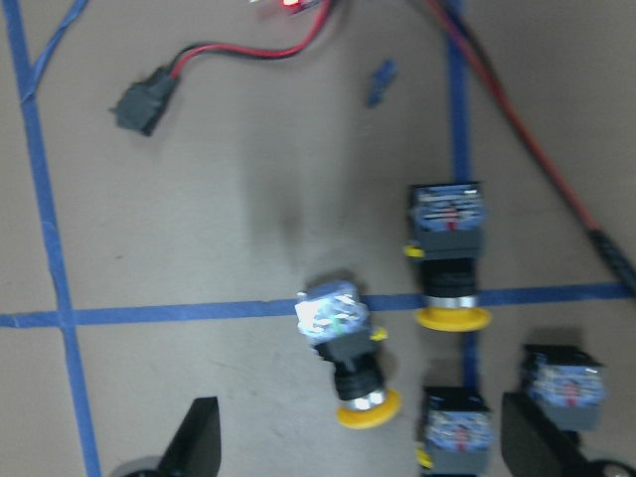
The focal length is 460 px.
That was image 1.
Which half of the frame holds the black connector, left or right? left
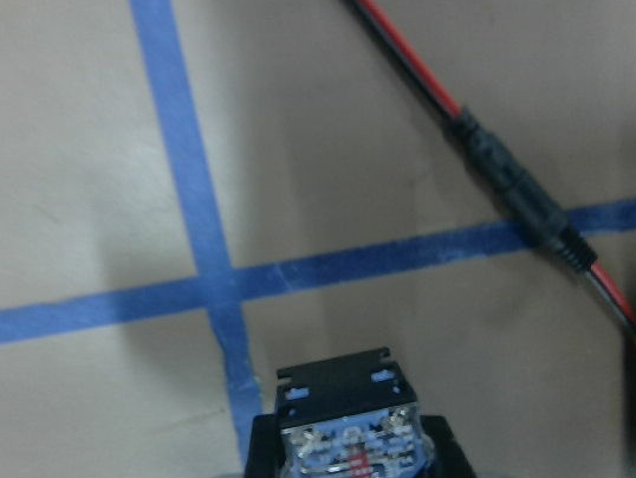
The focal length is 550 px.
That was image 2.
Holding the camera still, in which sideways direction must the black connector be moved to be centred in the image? left
